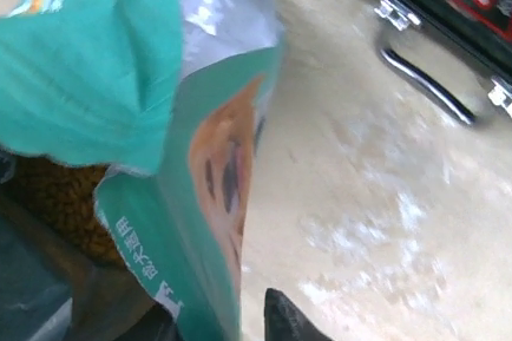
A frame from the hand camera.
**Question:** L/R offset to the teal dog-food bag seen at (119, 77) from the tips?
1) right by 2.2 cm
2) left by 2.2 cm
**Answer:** 2)

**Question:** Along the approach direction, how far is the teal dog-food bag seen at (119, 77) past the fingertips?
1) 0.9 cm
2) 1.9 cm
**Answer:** 2)

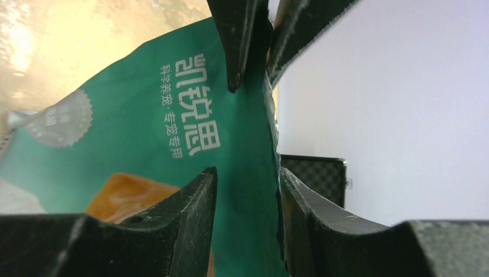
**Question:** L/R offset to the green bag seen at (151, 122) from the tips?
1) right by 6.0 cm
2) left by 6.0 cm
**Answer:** 2)

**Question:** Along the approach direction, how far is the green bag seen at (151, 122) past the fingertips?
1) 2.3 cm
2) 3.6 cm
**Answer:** 2)

